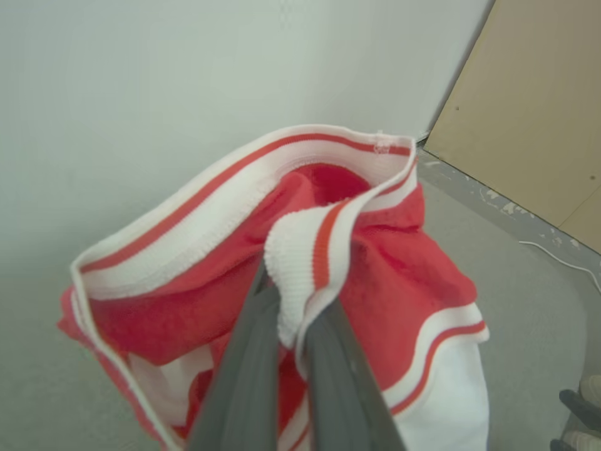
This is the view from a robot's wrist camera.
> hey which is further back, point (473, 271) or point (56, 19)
Point (473, 271).
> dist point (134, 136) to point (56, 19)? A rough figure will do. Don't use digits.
Seventeen centimetres.
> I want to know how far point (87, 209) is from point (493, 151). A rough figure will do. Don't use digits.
One hundred twenty centimetres.
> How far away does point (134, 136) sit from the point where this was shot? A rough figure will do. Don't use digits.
Forty-six centimetres.
